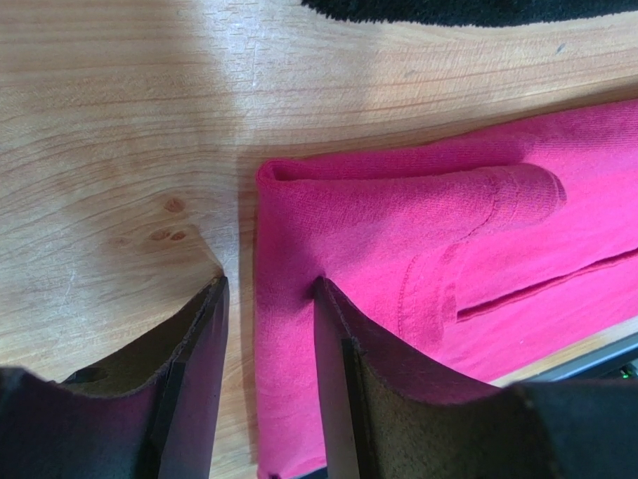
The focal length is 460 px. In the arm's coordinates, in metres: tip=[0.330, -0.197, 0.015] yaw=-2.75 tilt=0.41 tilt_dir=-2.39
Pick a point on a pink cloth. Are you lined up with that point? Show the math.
Pink cloth: at (542, 200)
Spot straight below the gripper: (270, 288)
Gap right in the image ≈ 0.084 m
Gap up in the image ≈ 0.026 m
Image right, in the arm's axes = (cos(yaw), sin(yaw)) = (cos(-2.75), sin(-2.75)) = (-0.924, -0.382)
Image up, in the arm's axes = (-sin(yaw), cos(yaw)) = (0.382, -0.924)
Move = gap right * image right + gap up * image up = 0.084 * (-0.924, -0.382) + 0.026 * (0.382, -0.924) = (-0.068, -0.056) m
New position = tip + move = (0.330, -0.197) + (-0.068, -0.056) = (0.262, -0.253) m
Distance to move = sqrt((-0.068)^2 + (-0.056)^2) = 0.088 m
Lined up (within 0.02 m)? 0.088 >= 0.02, so no
